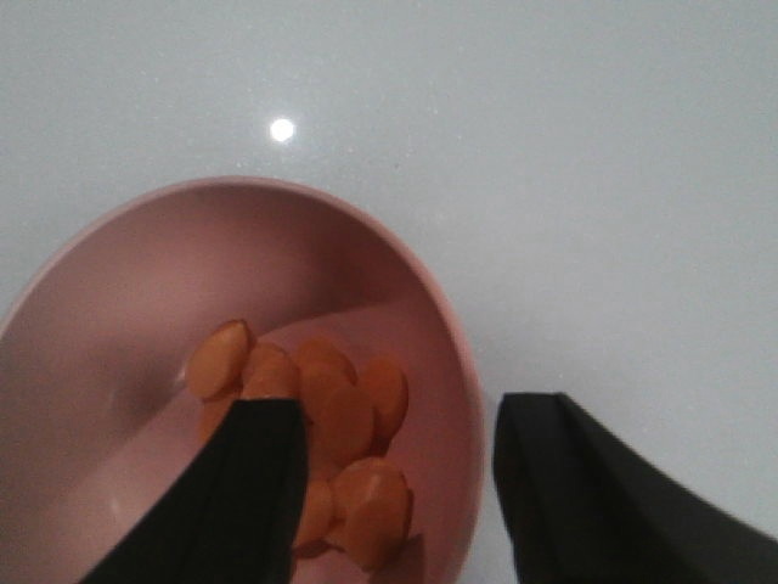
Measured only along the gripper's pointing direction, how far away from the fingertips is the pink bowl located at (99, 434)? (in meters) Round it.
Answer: 0.07 meters
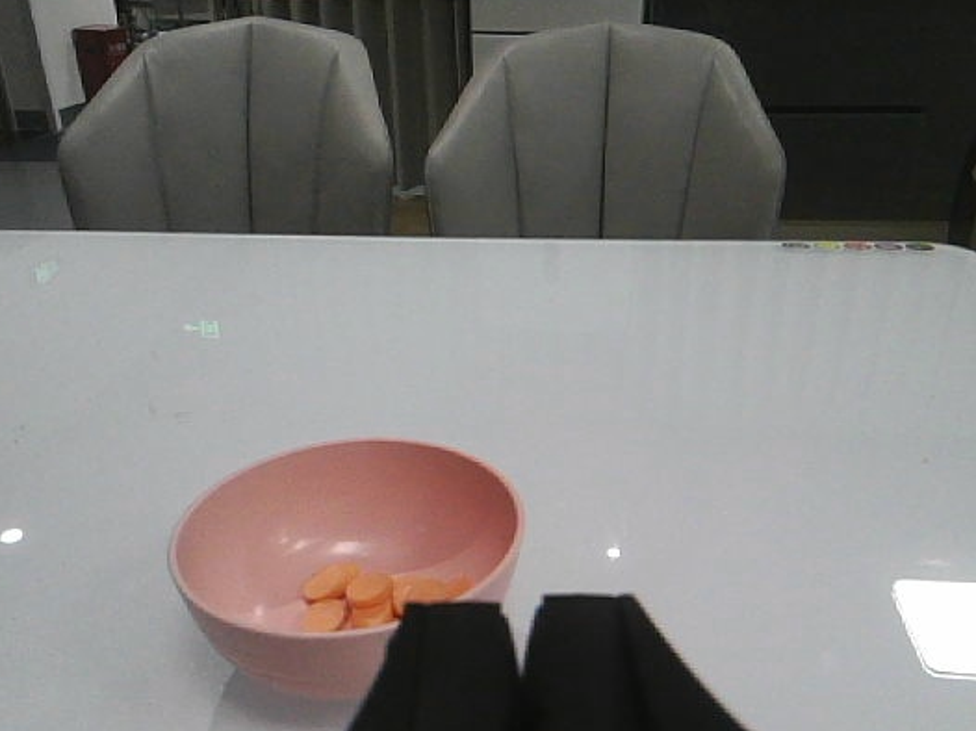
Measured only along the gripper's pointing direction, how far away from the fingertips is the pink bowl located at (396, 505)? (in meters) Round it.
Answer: 0.28 meters
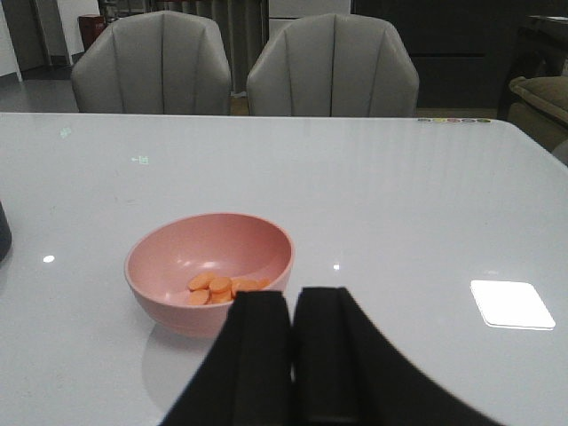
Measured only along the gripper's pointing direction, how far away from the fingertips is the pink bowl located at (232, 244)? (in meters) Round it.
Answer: 0.28 meters
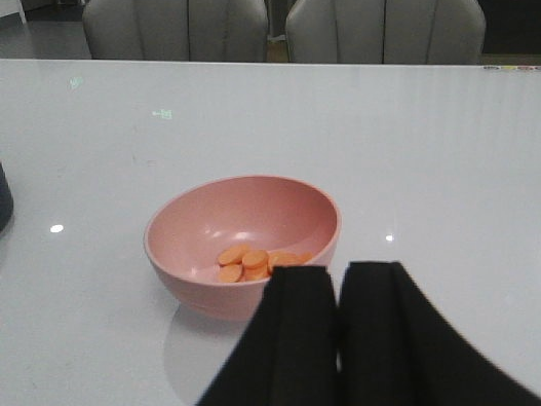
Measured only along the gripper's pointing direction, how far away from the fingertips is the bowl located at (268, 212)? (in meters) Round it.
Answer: 0.28 meters
